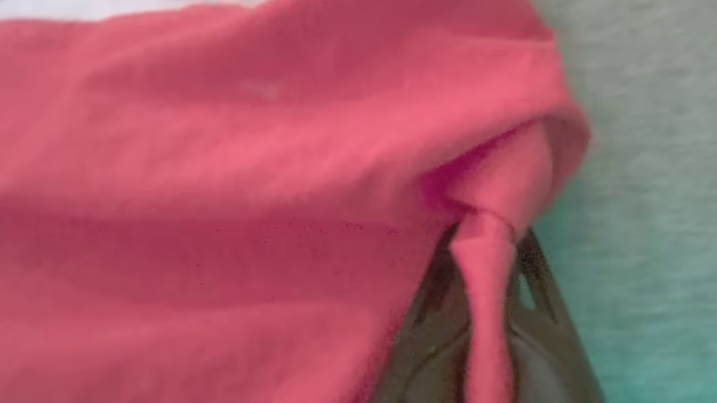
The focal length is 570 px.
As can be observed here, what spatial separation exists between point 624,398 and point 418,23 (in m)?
0.077

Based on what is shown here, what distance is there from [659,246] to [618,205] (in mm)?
11

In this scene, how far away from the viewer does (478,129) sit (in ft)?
0.304

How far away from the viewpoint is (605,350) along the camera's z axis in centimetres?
9.5

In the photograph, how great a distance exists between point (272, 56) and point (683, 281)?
87 millimetres

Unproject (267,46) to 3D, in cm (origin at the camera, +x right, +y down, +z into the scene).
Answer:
(-1.7, -2.9, 11.4)

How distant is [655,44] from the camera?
114mm

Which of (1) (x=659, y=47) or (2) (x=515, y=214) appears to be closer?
(2) (x=515, y=214)

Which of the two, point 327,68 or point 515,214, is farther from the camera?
point 327,68

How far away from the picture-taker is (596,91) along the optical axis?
0.116 metres

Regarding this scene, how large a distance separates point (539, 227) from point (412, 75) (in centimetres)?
3.8

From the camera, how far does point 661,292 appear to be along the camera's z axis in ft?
0.309

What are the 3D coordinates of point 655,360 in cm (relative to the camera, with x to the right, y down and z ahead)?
(5.0, 2.7, 9.0)

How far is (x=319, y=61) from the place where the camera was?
0.113 metres

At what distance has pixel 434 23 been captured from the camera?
109 mm

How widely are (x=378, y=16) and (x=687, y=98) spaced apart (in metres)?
0.064

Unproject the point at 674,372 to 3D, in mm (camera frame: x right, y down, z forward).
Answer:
(53, 29, 88)

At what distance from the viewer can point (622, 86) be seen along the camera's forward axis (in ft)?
0.372

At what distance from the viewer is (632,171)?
0.105 m
